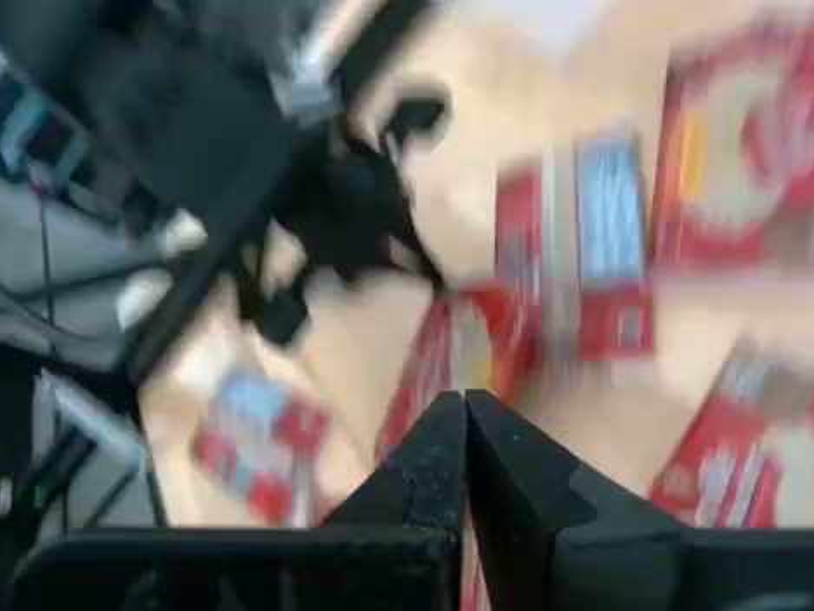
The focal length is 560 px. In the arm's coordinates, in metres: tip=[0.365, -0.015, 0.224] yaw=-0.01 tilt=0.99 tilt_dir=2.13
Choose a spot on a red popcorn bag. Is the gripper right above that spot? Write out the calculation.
Red popcorn bag: pixel (762, 157)
Going straight down, the gripper lands at: (728, 504)
Error right in the image ~ 0.057 m
Error up in the image ~ 0.184 m
Image right, in the arm's axes = (cos(yaw), sin(yaw)) = (cos(-0.01), sin(-0.01)) = (1.000, -0.010)
Image up, in the arm's axes = (-sin(yaw), cos(yaw)) = (0.010, 1.000)
Move = error right * image right + error up * image up = 0.057 * (1.000, -0.010) + 0.184 * (0.010, 1.000) = (0.059, 0.183) m
Target = tip + move = (0.365, -0.015) + (0.059, 0.183) = (0.424, 0.168) m
Length of the move = sqrt(0.059**2 + 0.183**2) = 0.192 m
Lined up (within 0.02 m)? 0.192 >= 0.02, so no
